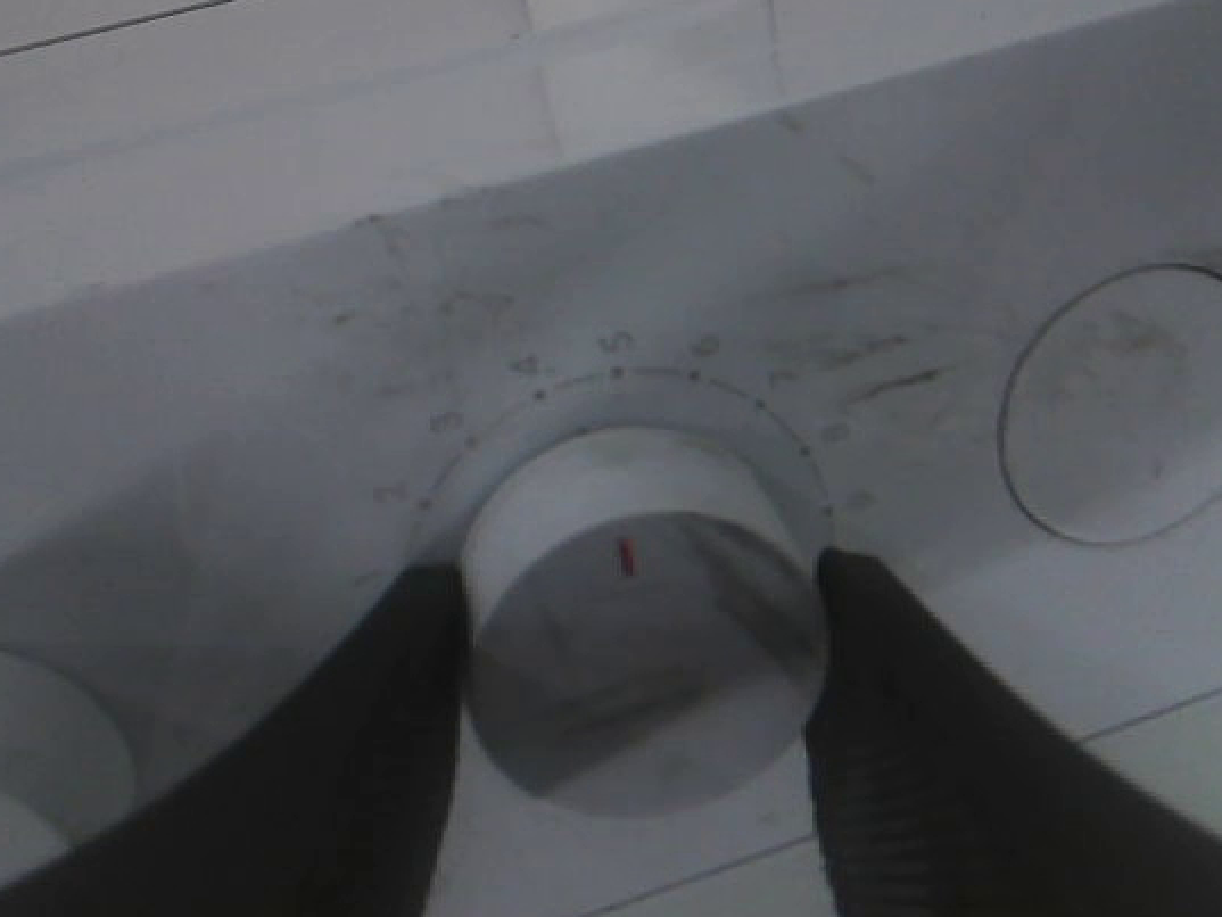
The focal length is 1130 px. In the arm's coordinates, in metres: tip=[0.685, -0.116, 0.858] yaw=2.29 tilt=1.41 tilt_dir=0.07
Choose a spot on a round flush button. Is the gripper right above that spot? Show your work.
Round flush button: at (1141, 406)
Spot straight below the gripper: (629, 643)
Gap right in the picture: about -0.011 m, after correcting for the viewing angle (in raw pixels, the point is right of the landing spot)
Gap up in the picture: about -0.006 m, after correcting for the viewing angle (in raw pixels, the point is above the landing spot)
Picture right, in the arm's axes = (cos(yaw), sin(yaw)) = (cos(2.29), sin(2.29)) = (-0.659, 0.752)
Picture up, in the arm's axes = (-sin(yaw), cos(yaw)) = (-0.752, -0.659)
Move = gap right * picture right + gap up * picture up = -0.011 * (-0.659, 0.752) + (-0.006) * (-0.752, -0.659) = (0.012, -0.004) m
Target = tip + move = (0.685, -0.116) + (0.012, -0.004) = (0.697, -0.120) m
Distance to move = sqrt(0.012^2 + (-0.004)^2) = 0.013 m
Lined up (within 0.02 m)? 0.013 < 0.02, so yes
